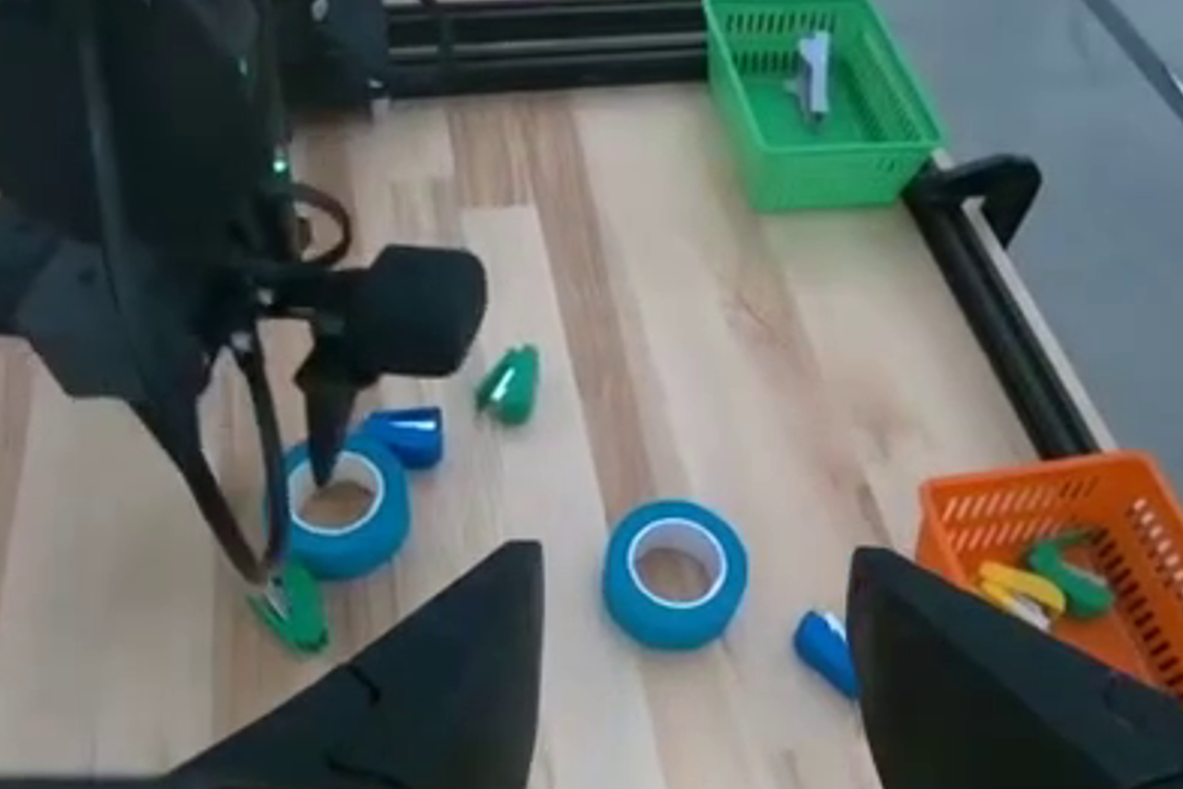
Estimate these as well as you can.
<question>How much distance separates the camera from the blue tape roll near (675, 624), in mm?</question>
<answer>About 407 millimetres from the camera.</answer>
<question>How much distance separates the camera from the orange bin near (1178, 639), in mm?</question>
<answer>About 416 millimetres from the camera.</answer>
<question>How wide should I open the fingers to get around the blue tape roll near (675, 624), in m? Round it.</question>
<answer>My estimate is 0.06 metres.</answer>
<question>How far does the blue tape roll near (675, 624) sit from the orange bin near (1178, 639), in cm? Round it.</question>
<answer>Looks like 22 centimetres.</answer>
